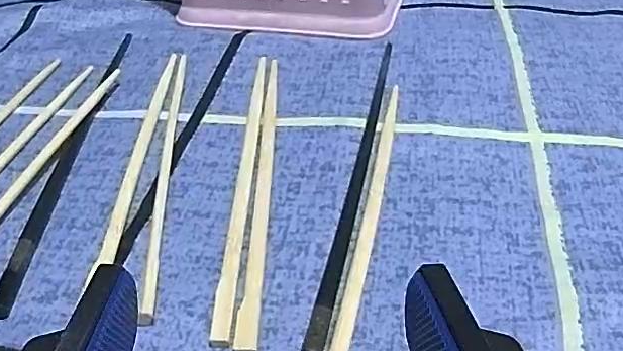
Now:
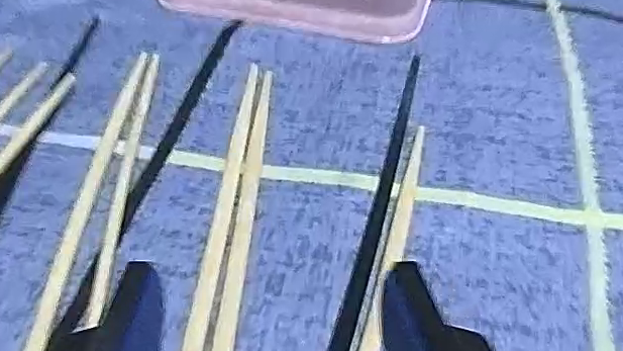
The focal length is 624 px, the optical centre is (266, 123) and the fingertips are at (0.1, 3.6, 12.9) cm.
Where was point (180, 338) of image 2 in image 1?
[225, 226]
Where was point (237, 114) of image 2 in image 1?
[252, 89]
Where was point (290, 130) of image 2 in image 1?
[294, 96]
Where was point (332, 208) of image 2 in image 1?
[332, 140]
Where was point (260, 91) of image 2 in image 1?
[268, 73]
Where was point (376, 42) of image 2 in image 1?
[356, 38]
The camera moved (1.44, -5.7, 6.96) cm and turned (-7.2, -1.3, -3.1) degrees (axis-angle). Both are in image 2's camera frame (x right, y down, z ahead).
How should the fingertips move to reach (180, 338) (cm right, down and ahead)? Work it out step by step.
Same point in image 1: (225, 226)
Lens distortion: small
With the camera's turn undone = (225, 226) rotated by (7.2, 1.3, 3.1) degrees = (236, 145)
Disparity in y = 145 - 338 = -193 px
Pixels from centre = 145 - 123 = 22 px
Depth = (focal length · move down - pixels from centre · move ahead) / disparity = (624 · (-5.7) - 22 · 6.96) / (-193) = (-3556.8 - 153.12) / (-193) = -3709.92 / (-193) = 19.2 cm
Right of the camera ≈ -2.8 cm
Down from the camera ≈ 6.9 cm
From the fingertips = (right, down, depth) - fingertips = (-2.8, 6.9, 19.2) - (0.1, 3.6, 12.9) = (-2.9, 3.3, 6.3) cm
Would closing now pinch that exact spot? no
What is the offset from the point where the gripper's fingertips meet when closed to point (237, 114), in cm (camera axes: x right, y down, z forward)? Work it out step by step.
Same point in image 1: (252, 89)
Lens distortion: small
With the camera's turn undone = (252, 89) rotated by (7.2, 1.3, 3.1) degrees = (270, 9)
Disparity in y = 9 - 114 = -105 px
Pixels from centre = 9 - 123 = -114 px
Depth = (focal length · move down - pixels from centre · move ahead) / disparity = (624 · (-5.7) - (-114) · 6.96) / (-105) = (-3556.8 - (-793.44)) / (-105) = -2763.36 / (-105) = 26.3 cm
Right of the camera = (x - centre x) · depth / focal length = (237 - 266) · 26.3 / 624 = -1.2 cm
Down from the camera = (y - centre y) · depth / focal length = (114 - 123) · 26.3 / 624 = -0.4 cm
From the fingertips = (right, down, depth) - fingertips = (-1.2, -0.4, 26.3) - (0.1, 3.6, 12.9) = (-1.3, -4.0, 13.4) cm
Would closing now pinch that exact spot? no
